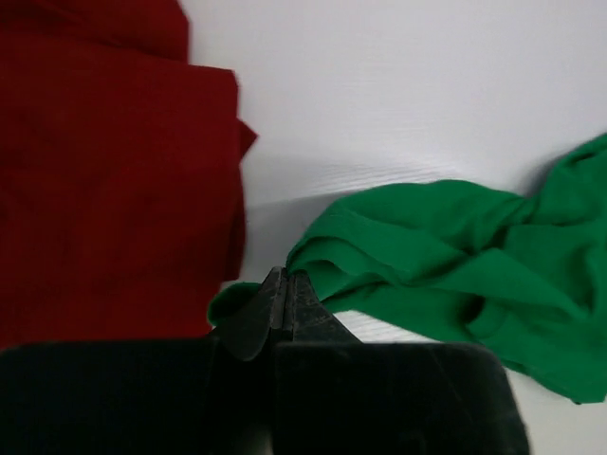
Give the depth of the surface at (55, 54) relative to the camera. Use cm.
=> 18.6 cm.
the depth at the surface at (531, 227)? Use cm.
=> 30.7 cm.
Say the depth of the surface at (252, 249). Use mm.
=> 284 mm.
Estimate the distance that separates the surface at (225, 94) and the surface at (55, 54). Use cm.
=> 8.8 cm.
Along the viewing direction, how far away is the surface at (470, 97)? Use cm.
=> 32.5 cm.
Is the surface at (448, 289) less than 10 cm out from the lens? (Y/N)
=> N.
